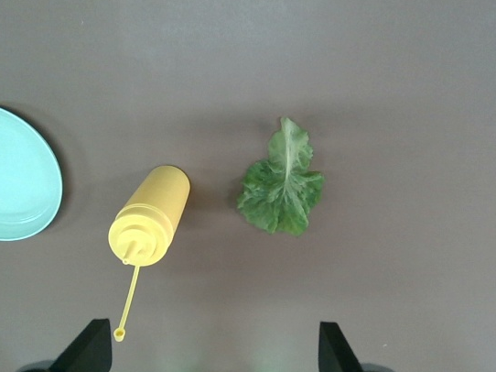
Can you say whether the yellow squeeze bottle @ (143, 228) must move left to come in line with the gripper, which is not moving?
No.
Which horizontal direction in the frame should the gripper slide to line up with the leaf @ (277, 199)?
right
